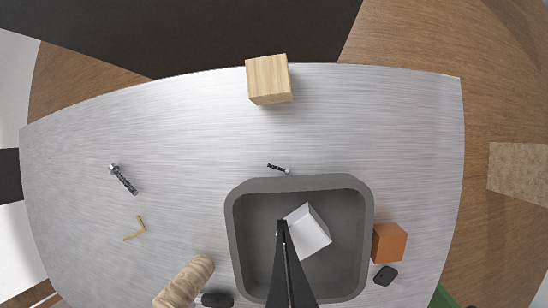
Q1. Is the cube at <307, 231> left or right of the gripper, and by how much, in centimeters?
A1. Estimate: 2 cm right.

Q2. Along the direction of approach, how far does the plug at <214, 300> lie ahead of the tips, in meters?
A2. Close to 0.03 m.

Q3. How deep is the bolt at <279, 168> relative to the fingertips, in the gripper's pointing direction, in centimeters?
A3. Approx. 4 cm.

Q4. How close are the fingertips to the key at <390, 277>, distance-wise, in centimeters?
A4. 15 cm away.

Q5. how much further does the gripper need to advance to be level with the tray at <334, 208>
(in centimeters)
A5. That'd be 3 cm.

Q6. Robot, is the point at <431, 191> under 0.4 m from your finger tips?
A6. Yes

